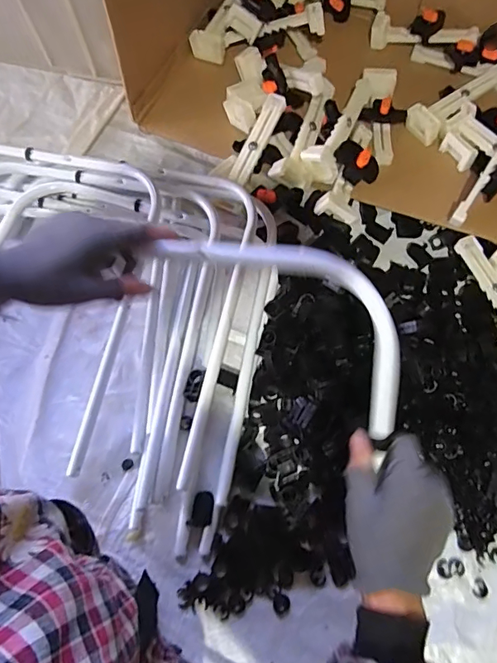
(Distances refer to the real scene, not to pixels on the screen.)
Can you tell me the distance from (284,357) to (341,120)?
420 millimetres

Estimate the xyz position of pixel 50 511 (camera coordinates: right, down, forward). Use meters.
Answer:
(-0.129, 0.118, 0.316)

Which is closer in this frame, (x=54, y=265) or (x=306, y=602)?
(x=54, y=265)

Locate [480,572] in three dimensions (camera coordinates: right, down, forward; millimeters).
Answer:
(292, 302, 563)

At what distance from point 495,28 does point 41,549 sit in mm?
1088

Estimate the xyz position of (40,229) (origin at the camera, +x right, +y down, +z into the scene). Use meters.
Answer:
(-0.171, -0.085, 0.401)

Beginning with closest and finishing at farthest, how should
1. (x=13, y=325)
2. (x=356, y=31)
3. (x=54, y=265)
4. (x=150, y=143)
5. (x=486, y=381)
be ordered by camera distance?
(x=54, y=265) < (x=486, y=381) < (x=13, y=325) < (x=150, y=143) < (x=356, y=31)

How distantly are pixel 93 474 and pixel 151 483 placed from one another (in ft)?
0.298

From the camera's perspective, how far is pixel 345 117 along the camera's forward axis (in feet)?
2.501

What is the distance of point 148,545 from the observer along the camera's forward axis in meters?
0.590

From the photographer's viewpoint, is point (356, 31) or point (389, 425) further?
point (356, 31)

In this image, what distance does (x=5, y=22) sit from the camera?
0.839 metres

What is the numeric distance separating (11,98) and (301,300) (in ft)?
2.269

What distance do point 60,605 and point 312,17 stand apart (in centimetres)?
97.6

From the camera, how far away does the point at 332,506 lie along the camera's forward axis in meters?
0.589

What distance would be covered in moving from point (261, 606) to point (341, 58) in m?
0.980

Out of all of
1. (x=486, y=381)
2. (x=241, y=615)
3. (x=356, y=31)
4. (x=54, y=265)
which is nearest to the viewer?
(x=54, y=265)

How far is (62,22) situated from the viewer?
2.655 feet

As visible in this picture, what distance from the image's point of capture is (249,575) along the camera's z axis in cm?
57.2

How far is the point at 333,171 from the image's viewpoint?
2.475 ft

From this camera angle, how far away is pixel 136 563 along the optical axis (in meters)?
0.582

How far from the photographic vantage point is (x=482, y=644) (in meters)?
0.539

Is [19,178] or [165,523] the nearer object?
[165,523]
